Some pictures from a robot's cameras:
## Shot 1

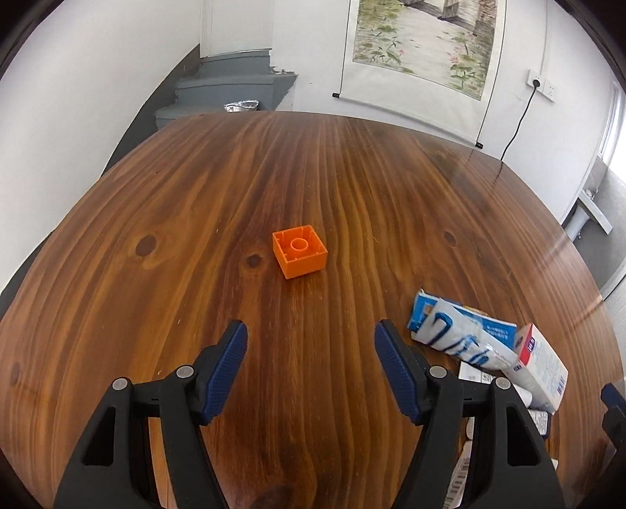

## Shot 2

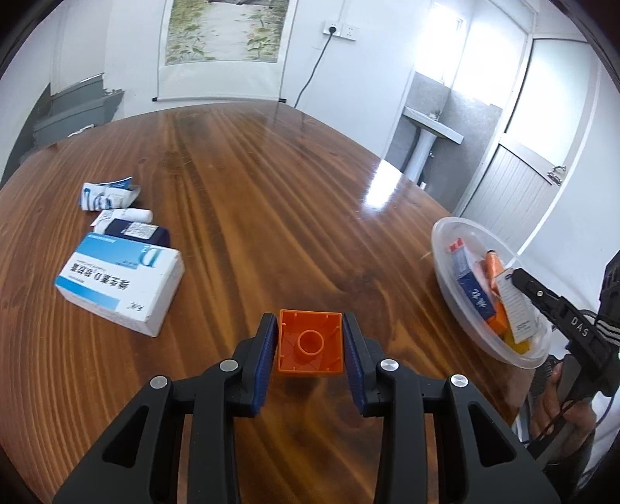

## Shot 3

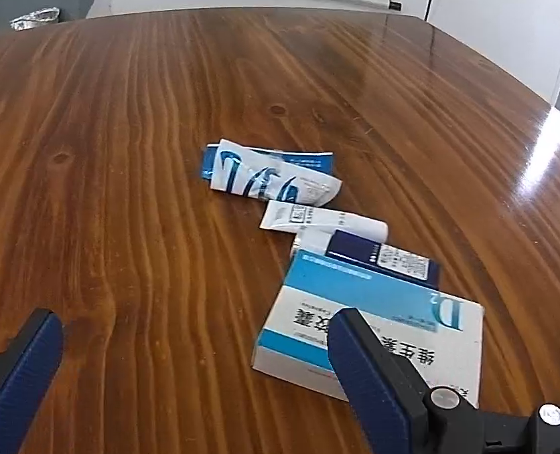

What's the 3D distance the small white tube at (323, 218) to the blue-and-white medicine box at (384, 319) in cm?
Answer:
8 centimeters
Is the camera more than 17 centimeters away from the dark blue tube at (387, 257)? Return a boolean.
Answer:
true
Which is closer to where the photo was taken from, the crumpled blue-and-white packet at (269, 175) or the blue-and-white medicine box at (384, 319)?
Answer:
the blue-and-white medicine box
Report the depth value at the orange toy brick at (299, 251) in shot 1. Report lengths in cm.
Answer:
17 centimeters
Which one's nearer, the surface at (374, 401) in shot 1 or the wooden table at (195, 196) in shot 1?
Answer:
the surface at (374, 401) in shot 1
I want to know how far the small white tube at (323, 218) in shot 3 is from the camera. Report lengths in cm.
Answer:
25 centimeters
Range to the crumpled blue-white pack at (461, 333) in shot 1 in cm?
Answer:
13 centimeters
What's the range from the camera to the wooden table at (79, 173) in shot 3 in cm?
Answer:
29 centimeters
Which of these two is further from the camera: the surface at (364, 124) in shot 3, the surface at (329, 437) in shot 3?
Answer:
the surface at (364, 124) in shot 3
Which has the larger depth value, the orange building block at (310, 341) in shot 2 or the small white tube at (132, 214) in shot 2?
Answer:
the small white tube
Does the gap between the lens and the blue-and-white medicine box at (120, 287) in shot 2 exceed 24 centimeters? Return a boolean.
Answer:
false
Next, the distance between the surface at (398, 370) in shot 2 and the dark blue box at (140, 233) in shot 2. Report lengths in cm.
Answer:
21 centimeters
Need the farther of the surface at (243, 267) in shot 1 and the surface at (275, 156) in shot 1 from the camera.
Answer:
the surface at (275, 156) in shot 1
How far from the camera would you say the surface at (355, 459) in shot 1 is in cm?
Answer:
10 centimeters
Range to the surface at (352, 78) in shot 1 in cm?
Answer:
94 centimeters
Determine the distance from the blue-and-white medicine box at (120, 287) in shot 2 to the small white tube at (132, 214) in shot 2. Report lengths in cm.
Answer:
10 centimeters
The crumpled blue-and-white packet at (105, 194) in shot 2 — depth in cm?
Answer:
20 centimeters
